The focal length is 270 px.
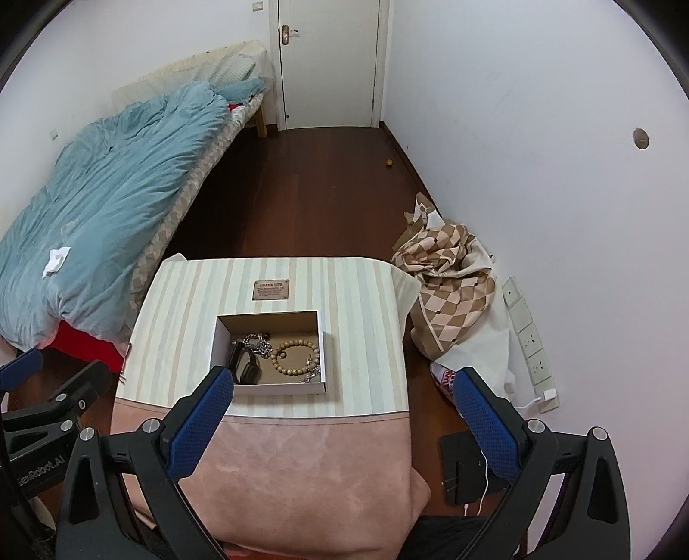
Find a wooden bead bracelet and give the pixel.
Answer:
(297, 359)

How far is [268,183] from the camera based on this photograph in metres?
1.55

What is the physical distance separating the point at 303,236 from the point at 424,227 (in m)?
0.58

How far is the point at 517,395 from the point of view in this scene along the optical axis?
689 millimetres

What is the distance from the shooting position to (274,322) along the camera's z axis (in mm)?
441

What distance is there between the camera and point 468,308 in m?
0.77

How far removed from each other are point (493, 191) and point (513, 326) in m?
0.48

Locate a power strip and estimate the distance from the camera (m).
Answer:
(532,340), 0.644 m

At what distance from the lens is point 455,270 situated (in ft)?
2.84

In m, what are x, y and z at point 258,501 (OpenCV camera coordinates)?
(-0.131, 0.325, 0.304)

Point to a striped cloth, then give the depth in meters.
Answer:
[358, 310], 0.512 meters

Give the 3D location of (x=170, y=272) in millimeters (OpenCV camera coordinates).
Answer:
(-424, -51, 555)

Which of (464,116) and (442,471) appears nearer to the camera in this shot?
(442,471)

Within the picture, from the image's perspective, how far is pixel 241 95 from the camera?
1.33 m

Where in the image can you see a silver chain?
[254,343]

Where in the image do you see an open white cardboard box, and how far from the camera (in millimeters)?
[222, 340], 423 millimeters

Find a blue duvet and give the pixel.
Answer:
(99, 190)

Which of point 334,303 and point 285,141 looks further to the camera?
point 285,141

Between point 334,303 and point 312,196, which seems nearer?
point 334,303

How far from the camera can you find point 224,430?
36.9 cm

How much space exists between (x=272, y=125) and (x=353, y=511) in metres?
2.67

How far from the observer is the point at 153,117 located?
3.774 feet

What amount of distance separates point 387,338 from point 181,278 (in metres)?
0.48
